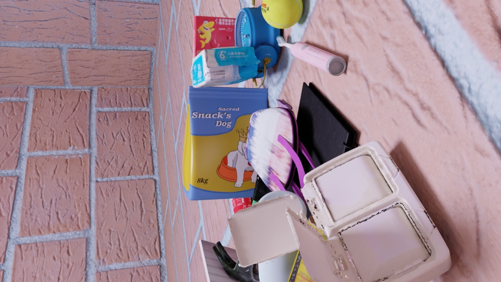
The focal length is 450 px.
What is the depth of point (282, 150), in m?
0.62
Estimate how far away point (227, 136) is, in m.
0.80
